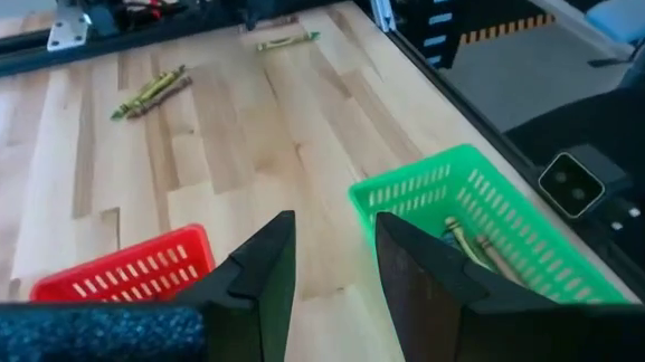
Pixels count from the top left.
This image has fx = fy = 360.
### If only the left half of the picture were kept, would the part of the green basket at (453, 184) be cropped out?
yes

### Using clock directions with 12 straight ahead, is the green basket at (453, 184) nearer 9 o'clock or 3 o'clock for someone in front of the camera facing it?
9 o'clock

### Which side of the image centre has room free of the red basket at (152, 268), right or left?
right

